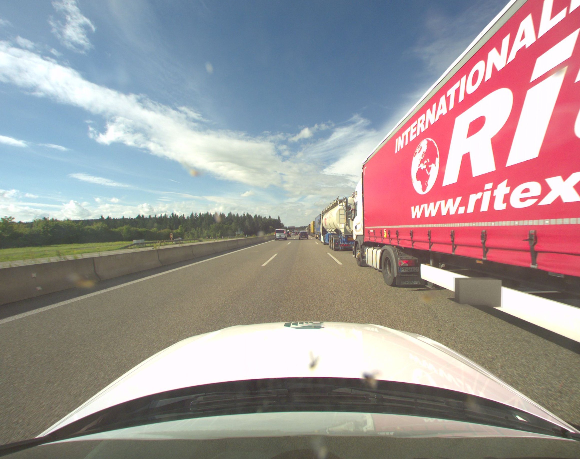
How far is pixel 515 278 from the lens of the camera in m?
3.20

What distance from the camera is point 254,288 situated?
22.0 feet

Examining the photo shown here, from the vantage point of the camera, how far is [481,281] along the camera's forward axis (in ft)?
18.7

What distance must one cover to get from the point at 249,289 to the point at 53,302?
4.37m

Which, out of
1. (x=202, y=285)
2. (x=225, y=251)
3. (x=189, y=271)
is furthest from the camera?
(x=225, y=251)

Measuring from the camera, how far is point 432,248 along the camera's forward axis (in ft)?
13.7

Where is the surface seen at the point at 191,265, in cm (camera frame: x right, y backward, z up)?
(-454, -1156, -168)

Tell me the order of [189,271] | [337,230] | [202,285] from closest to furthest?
[202,285] → [189,271] → [337,230]

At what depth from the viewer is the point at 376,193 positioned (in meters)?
7.27

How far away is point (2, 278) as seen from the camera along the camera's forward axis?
588 centimetres

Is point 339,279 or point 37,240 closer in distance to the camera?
point 339,279

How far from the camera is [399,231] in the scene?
18.3 feet

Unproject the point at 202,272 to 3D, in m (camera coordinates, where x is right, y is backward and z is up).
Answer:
(-3.29, -9.41, -1.63)

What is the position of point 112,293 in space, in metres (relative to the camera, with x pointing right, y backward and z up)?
(-4.59, -6.53, -1.64)

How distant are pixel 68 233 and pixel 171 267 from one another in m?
63.7

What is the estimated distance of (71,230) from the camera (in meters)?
58.0

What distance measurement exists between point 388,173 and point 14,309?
8911mm

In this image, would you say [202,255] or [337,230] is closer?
[202,255]

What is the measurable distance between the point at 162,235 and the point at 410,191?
7683 cm

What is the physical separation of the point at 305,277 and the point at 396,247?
304 cm

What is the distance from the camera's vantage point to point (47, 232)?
5477 centimetres

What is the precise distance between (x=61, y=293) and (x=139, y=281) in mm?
1806

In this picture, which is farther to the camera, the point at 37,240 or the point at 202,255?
the point at 37,240
